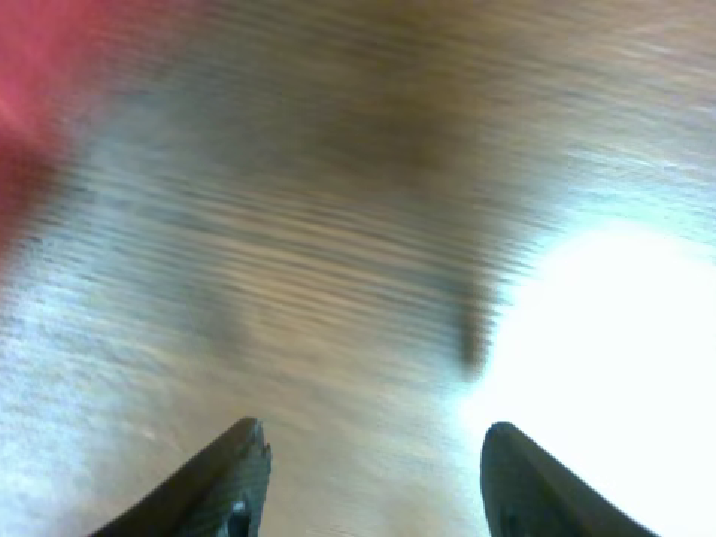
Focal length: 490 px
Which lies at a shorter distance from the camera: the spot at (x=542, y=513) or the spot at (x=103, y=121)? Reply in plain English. That would be the spot at (x=542, y=513).
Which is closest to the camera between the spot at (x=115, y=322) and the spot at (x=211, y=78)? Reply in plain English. The closer one is the spot at (x=211, y=78).
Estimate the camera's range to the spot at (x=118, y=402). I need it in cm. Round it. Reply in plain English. It's about 12 cm away.
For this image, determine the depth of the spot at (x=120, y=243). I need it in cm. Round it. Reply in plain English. I'd estimate 10 cm.
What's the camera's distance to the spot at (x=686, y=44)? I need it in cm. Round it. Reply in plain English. The depth is 7 cm.
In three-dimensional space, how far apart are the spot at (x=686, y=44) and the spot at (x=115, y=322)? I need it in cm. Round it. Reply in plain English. Close to 12 cm.
